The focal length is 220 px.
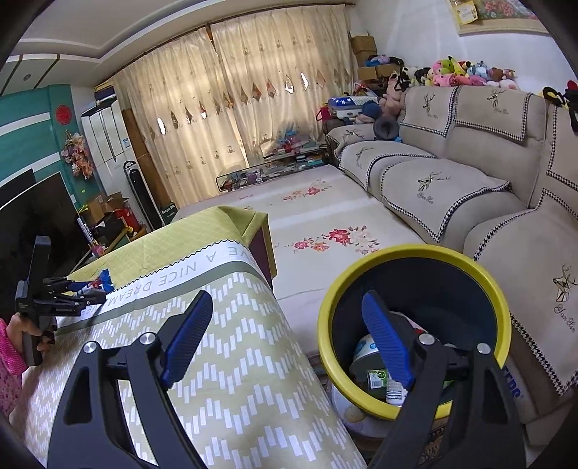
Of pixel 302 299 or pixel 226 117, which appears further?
pixel 226 117

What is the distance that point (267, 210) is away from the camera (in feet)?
5.494

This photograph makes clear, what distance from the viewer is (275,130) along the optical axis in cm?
251.2

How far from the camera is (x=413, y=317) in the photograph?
0.314 metres

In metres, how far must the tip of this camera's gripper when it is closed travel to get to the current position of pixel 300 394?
0.078

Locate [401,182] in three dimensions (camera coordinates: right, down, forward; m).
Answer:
(0.585, -0.274, 1.002)

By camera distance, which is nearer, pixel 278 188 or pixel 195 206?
pixel 278 188

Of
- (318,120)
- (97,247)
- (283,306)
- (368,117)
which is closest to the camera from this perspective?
(283,306)

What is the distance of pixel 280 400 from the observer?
124 mm

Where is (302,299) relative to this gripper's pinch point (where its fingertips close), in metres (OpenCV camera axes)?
(0.061, 0.214, 0.736)

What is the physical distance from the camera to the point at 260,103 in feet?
7.568

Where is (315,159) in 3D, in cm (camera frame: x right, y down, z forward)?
(31.1, -84.5, 231.6)

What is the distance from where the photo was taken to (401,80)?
1.522m

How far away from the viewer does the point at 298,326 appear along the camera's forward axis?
2.493 feet

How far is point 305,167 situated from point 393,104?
3.784 ft

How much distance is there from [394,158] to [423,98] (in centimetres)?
71.3

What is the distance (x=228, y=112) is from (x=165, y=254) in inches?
101.20

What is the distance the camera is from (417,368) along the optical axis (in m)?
0.058

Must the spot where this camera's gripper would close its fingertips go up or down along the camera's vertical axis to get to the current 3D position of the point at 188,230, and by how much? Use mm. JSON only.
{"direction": "up", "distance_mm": 47}

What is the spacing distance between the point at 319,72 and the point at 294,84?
35.0 cm

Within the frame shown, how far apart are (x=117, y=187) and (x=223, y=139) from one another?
143.2cm

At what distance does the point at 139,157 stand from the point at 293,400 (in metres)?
2.907

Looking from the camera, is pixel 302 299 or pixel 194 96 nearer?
pixel 302 299

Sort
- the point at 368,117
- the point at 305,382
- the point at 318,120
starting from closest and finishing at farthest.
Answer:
the point at 305,382
the point at 368,117
the point at 318,120

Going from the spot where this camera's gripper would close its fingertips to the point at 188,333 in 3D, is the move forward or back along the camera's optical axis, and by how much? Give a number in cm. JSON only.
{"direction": "back", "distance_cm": 4.6}

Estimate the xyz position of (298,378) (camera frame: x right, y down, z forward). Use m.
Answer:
(0.009, 0.110, 0.147)

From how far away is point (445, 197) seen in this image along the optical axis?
72.1cm
